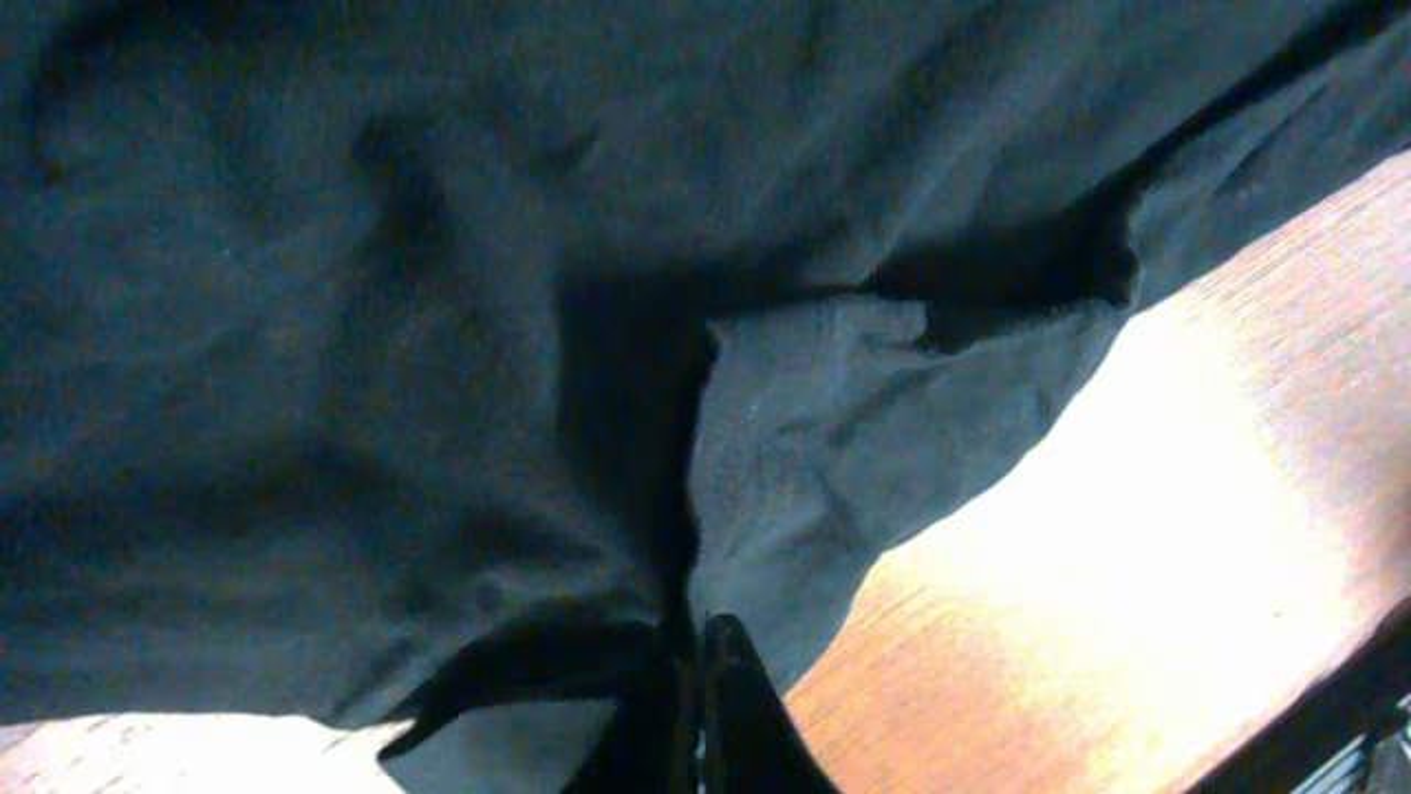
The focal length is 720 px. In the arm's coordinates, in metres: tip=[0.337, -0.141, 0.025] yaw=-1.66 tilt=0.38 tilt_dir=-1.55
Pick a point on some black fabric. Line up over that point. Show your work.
Black fabric: pixel (545, 309)
Where the gripper would land: (627, 515)
Offset right in the image ≈ -0.011 m
Offset up in the image ≈ 0.037 m
Image right, in the arm's axes = (cos(yaw), sin(yaw)) = (cos(-1.66), sin(-1.66)) = (-0.089, -0.996)
Image up, in the arm's axes = (-sin(yaw), cos(yaw)) = (0.996, -0.089)
Move = offset right · image right + offset up · image up = -0.011 · (-0.089, -0.996) + 0.037 · (0.996, -0.089) = (0.038, 0.008) m
Target = tip + move = (0.337, -0.141) + (0.038, 0.008) = (0.375, -0.133) m
Distance to move = √(0.038² + 0.008²) = 0.039 m
Lined up before moving (within 0.02 m)? 0.039 ≥ 0.02, so no
